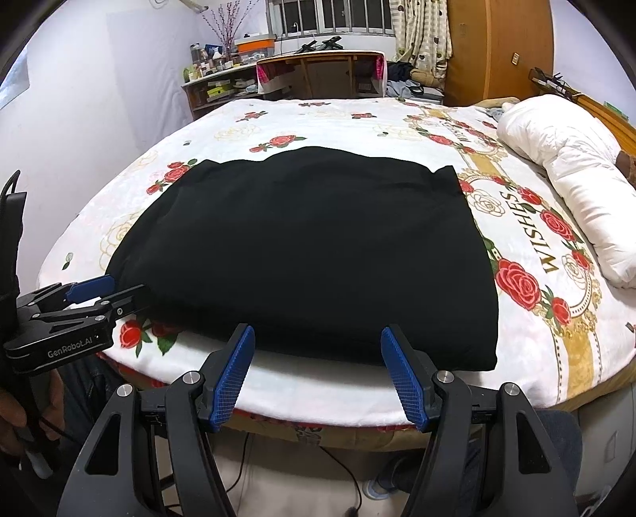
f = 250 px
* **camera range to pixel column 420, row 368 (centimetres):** 8.0
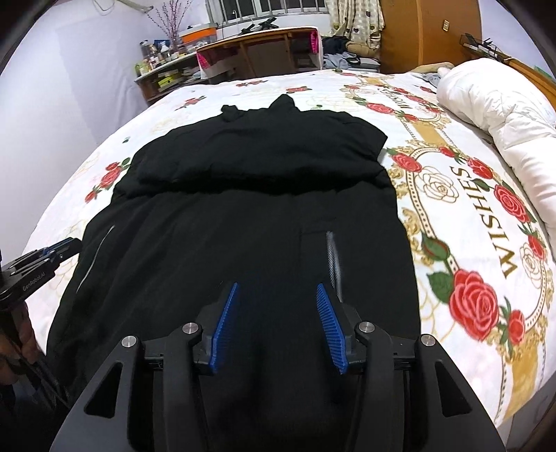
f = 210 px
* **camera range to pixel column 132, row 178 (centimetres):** 34.2
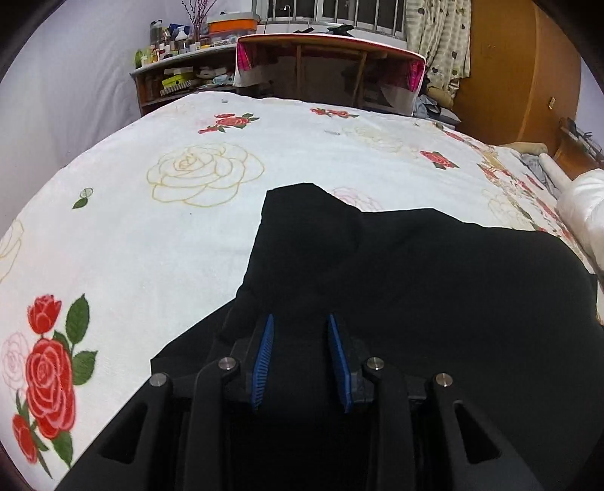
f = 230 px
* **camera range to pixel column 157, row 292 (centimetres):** 16.6
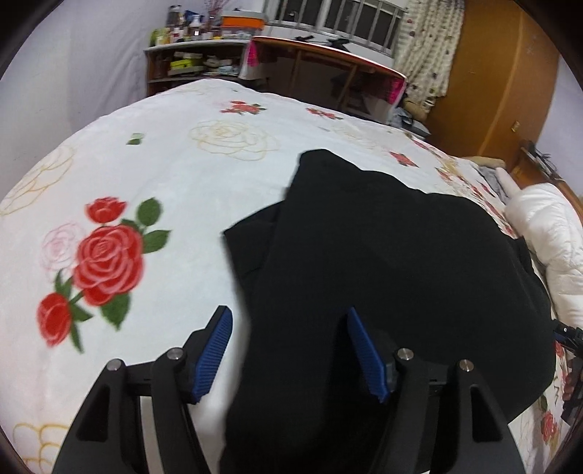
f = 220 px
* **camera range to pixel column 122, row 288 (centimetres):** 15.3
